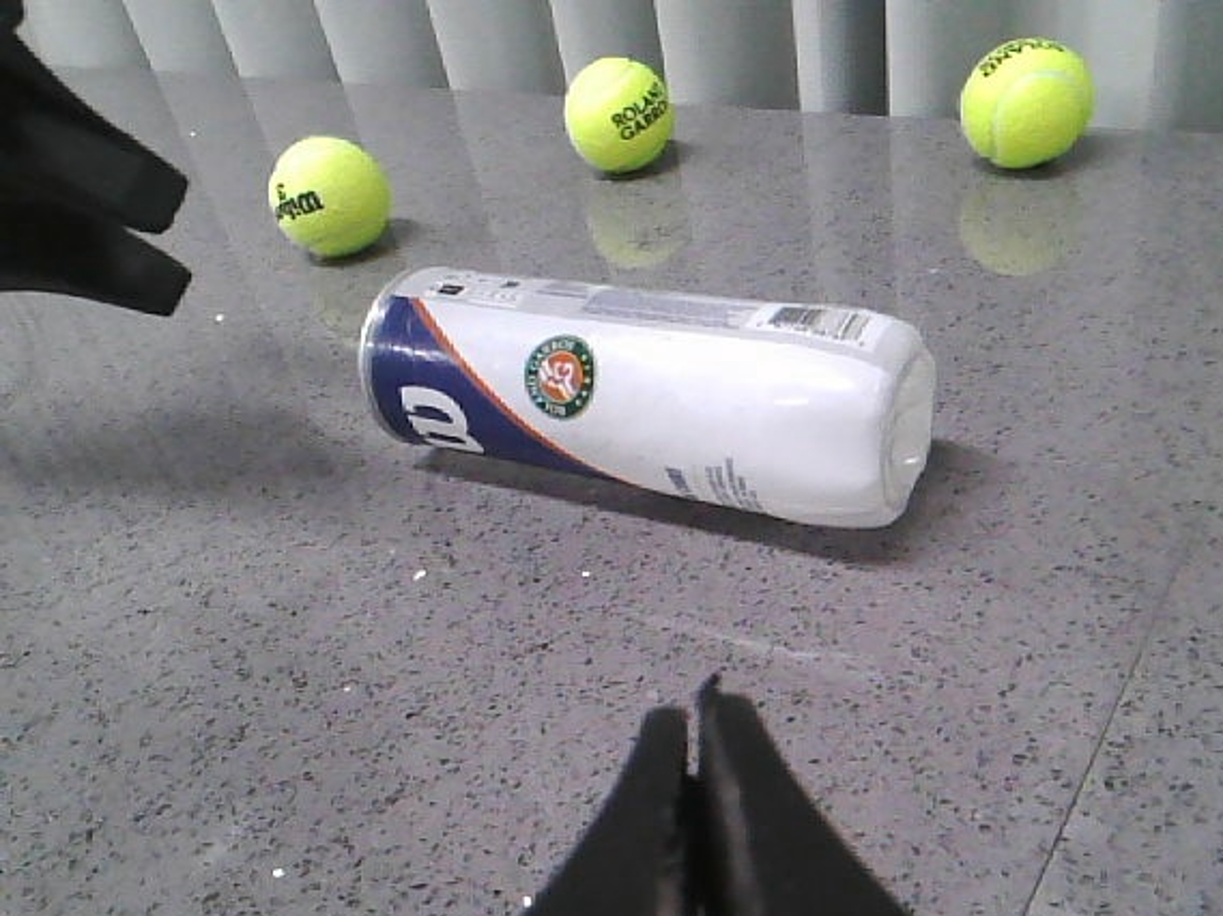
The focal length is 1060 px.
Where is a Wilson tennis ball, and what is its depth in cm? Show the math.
Pixel: (617, 112)
Edge pixels: (568, 128), (668, 100)
Span in the image = sqrt((668 - 568)**2 + (128 - 100)**2) = 104 px
True span ~ 6.3 cm
Depth = focal length * true span / span in the image = 1060 * 6.3 / 104 = 64.2 cm
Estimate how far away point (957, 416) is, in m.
0.412
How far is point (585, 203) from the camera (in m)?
0.648
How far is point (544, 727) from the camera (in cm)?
31.4
